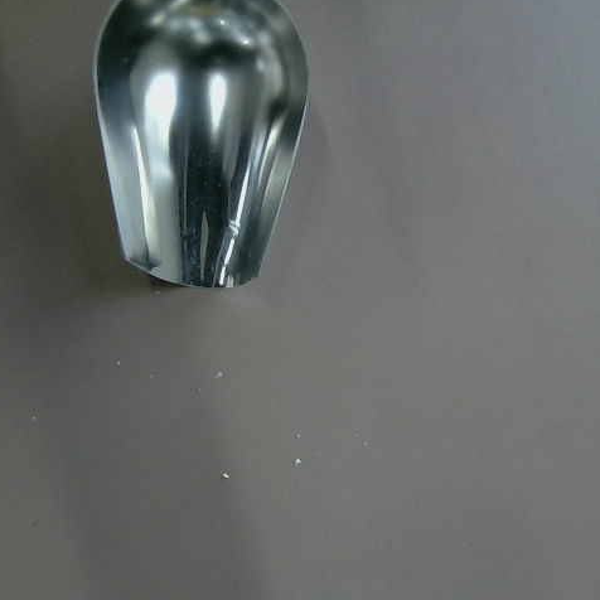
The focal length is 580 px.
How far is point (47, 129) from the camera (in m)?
0.300
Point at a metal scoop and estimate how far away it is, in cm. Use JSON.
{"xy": [199, 140], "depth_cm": 27.9}
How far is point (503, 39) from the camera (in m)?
0.302
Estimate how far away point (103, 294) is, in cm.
30.7
